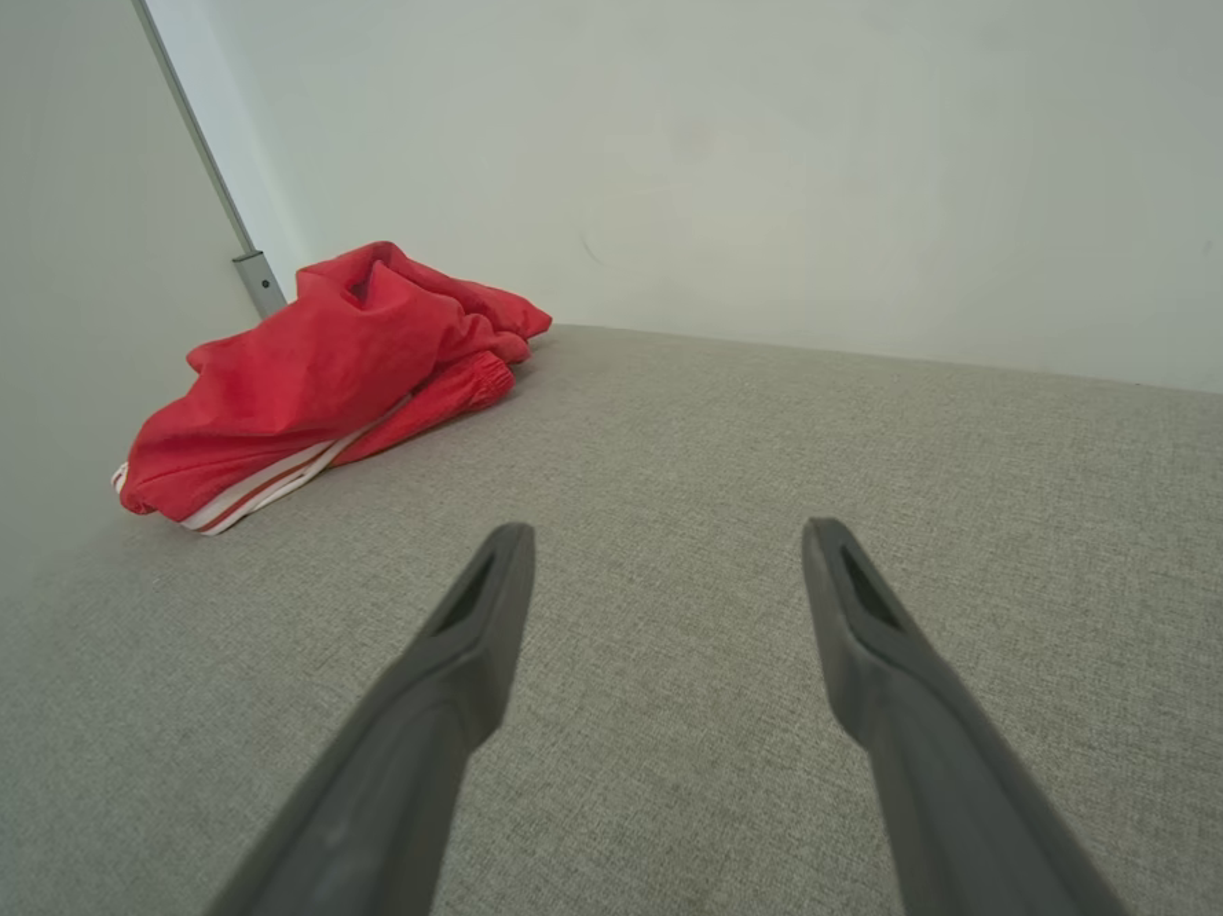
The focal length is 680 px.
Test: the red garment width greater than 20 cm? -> No.
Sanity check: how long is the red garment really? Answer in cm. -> 22.8 cm.
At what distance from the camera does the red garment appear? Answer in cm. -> 35.8 cm.
